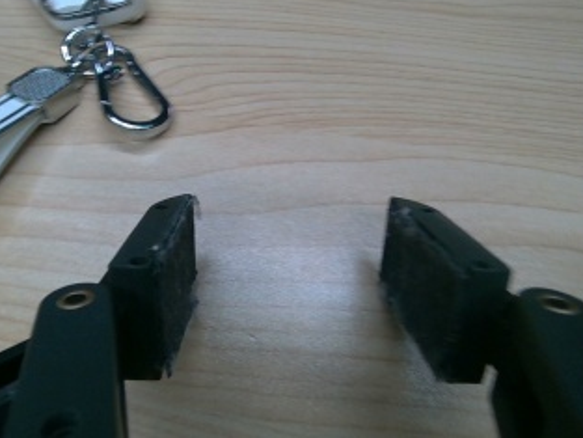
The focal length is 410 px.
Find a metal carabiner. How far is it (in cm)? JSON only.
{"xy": [146, 129], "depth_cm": 12.8}
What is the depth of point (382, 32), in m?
0.160
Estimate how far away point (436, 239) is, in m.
0.076
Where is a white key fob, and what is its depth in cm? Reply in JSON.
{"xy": [71, 8], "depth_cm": 14.8}
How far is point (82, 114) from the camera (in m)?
0.137
